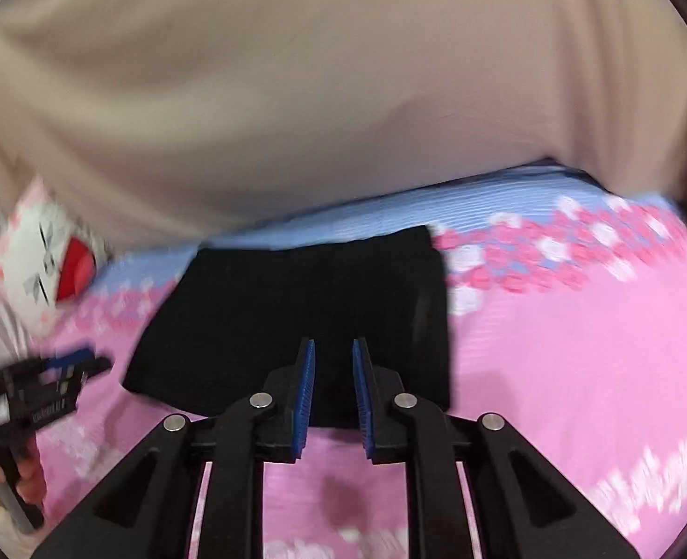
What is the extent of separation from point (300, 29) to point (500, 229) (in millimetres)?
279

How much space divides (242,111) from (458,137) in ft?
0.736

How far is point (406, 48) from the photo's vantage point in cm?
18.4

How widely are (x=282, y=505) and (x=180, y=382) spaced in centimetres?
13.1

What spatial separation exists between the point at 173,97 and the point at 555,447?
433 millimetres

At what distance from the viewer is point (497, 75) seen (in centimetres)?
19.8

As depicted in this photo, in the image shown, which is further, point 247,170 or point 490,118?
point 247,170

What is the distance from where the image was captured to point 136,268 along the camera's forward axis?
0.513 m

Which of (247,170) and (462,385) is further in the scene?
(247,170)

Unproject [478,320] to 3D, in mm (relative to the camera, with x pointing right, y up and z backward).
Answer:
(111, -34, -219)

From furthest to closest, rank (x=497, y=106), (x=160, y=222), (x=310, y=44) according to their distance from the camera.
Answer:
(x=160, y=222) > (x=497, y=106) > (x=310, y=44)

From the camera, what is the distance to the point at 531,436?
13.7 cm

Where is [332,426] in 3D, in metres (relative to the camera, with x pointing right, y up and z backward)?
(-0.007, -0.099, -0.179)

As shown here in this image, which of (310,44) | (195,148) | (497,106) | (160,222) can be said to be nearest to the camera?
(310,44)

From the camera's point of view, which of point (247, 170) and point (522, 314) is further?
point (247, 170)

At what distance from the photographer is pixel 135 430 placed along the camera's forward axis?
0.213 meters

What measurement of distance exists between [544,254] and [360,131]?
22.3cm

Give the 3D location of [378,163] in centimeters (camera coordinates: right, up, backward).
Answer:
(4.0, 12.9, -30.5)

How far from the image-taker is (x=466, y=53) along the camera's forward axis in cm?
18.3

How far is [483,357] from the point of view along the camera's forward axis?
194 millimetres

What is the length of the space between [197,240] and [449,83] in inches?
18.06

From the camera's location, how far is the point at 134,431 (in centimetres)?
21.3

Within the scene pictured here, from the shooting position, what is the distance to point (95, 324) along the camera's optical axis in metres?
0.402
